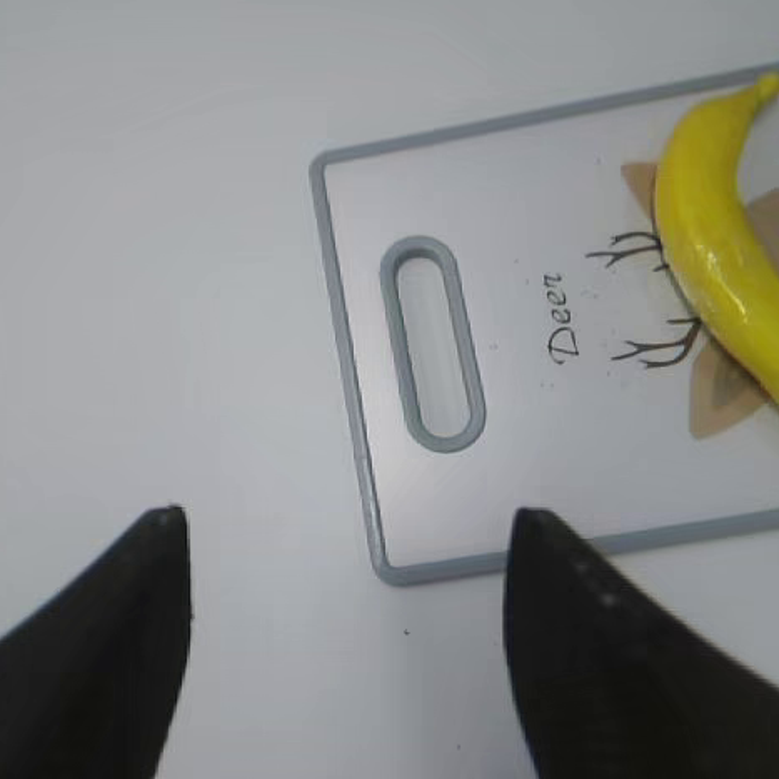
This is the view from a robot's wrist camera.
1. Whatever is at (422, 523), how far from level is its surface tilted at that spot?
Approx. 1°.
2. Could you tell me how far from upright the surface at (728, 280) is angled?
Approx. 82°.
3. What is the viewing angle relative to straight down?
Approx. 10°.
